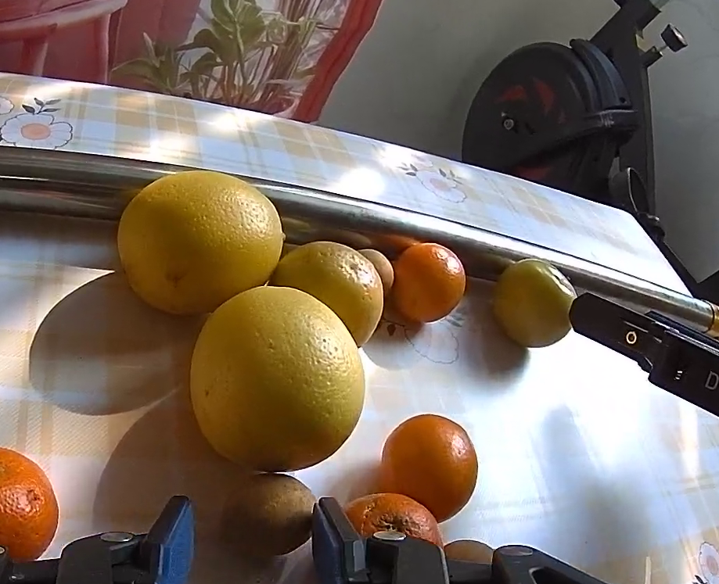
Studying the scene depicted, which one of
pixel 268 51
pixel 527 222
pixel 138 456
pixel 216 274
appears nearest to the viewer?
pixel 138 456

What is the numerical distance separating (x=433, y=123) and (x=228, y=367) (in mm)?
1461

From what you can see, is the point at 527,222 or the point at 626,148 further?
the point at 626,148

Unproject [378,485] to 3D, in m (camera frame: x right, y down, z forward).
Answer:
(0.008, 0.067, 0.197)

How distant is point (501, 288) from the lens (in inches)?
11.69

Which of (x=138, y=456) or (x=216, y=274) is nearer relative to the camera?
(x=138, y=456)

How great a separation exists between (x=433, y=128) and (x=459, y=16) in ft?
1.092

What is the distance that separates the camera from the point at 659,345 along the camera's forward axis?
19.7 centimetres

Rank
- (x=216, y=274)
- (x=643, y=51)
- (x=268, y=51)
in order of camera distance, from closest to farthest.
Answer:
1. (x=216, y=274)
2. (x=268, y=51)
3. (x=643, y=51)

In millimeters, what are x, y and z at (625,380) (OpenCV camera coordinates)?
(170, 49, 339)

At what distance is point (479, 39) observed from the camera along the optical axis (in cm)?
135.2

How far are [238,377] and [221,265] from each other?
5.1 centimetres

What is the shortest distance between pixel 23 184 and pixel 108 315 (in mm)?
67

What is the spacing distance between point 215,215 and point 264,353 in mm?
59

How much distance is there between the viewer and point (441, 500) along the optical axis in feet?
0.600

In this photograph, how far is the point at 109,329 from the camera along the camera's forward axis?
0.196 m

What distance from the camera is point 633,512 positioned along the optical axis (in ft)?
0.852

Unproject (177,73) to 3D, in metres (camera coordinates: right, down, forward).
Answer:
(-0.223, -0.292, 0.701)

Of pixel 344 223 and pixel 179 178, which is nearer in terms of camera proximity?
pixel 179 178

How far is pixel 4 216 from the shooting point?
0.208 meters

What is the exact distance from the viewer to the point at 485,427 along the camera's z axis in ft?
0.823

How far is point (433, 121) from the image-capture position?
1517 millimetres

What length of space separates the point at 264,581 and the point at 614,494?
189 millimetres
